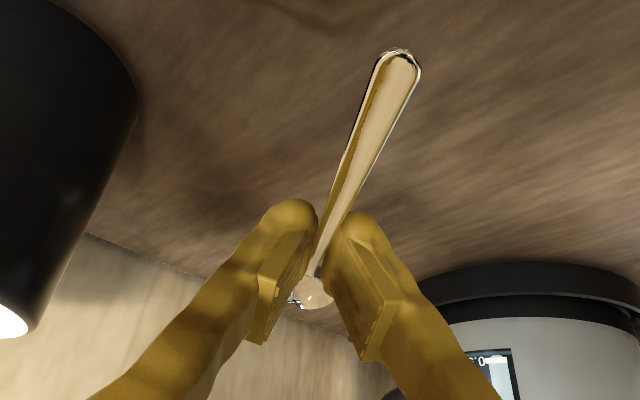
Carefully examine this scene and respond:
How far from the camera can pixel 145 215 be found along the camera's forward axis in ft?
0.807

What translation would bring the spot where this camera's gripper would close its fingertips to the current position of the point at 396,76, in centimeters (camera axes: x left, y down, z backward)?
(-1.5, -3.8, 5.8)

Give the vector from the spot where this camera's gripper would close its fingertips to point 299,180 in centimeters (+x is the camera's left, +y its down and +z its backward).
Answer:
(1.0, -2.4, -6.9)

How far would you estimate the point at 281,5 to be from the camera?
0.426 ft

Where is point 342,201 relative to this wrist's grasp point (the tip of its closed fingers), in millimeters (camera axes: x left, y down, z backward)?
(-7, -13, 25)

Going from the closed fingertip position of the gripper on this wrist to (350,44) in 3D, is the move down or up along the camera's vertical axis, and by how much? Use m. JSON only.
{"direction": "up", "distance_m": 0.069}

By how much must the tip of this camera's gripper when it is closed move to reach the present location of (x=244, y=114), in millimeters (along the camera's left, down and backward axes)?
(32, -51, -35)

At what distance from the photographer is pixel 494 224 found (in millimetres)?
220

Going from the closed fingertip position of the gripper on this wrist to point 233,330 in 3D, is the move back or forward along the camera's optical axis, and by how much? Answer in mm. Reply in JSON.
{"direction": "back", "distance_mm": 48}

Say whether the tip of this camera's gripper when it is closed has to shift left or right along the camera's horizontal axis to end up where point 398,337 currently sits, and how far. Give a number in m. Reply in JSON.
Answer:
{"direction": "right", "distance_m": 0.020}

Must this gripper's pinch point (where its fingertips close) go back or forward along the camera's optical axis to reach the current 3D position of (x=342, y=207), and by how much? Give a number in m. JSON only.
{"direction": "back", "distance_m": 0.023}

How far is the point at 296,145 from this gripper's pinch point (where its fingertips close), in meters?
0.063

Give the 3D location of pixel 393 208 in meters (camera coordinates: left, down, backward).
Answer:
(-0.040, 0.005, -0.216)

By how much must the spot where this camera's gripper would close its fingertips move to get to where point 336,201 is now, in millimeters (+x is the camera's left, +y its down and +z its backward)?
(-5, -13, 24)

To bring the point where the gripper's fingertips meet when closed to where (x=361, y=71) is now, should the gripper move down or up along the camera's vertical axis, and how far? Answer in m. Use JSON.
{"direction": "up", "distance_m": 0.062}

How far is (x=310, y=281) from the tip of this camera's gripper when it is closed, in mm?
48

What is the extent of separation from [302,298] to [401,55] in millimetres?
136

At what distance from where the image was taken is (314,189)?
209 mm
